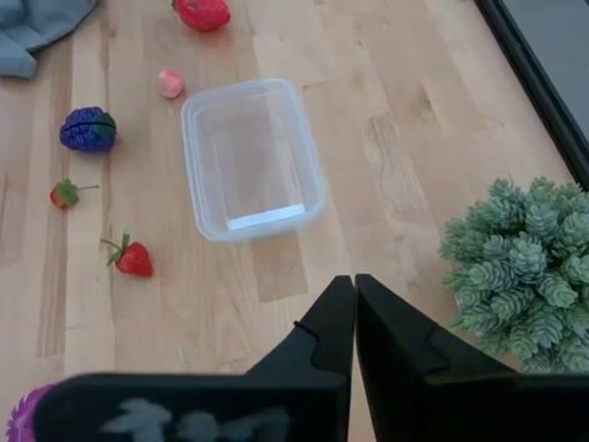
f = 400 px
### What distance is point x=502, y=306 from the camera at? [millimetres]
Maybe 258 millimetres.

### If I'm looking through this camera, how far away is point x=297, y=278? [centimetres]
Somewhere near 38.7 centimetres.

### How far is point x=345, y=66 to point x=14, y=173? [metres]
approx 0.407 metres

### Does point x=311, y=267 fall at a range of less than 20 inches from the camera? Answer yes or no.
yes

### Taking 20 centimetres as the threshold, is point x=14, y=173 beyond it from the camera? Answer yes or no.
yes

